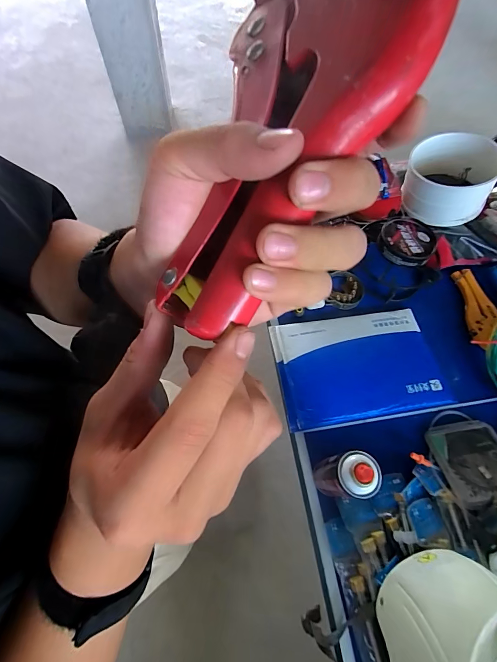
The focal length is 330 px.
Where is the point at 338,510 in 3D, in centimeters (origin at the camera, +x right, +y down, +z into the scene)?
(15.9, 31.8, 57.6)

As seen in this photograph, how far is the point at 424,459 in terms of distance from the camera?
1.979 feet

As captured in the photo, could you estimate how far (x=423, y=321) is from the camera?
0.801 meters

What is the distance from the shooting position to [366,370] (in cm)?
68.2

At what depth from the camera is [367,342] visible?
712mm

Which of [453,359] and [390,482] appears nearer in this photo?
[390,482]

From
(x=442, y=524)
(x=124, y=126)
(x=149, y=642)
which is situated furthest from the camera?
(x=124, y=126)

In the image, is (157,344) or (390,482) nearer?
(157,344)

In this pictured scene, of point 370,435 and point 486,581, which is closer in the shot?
point 486,581

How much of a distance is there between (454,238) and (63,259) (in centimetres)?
89.4

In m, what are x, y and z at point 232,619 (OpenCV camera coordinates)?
(-0.056, 1.028, 1.161)

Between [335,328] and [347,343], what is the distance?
4.5 cm

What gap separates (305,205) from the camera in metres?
0.117

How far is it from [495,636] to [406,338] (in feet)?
1.608

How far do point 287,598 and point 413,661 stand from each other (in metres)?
0.866

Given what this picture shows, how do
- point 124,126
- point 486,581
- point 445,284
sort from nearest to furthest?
point 486,581 < point 445,284 < point 124,126

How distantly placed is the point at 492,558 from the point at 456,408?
26.2 cm

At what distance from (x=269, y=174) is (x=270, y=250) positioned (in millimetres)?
28

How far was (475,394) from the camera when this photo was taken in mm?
707

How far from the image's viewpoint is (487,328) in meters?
0.753

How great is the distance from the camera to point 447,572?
459 mm

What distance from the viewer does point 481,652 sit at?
366 millimetres

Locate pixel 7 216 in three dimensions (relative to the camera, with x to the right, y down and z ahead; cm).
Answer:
(-18.3, -8.7, 24.8)
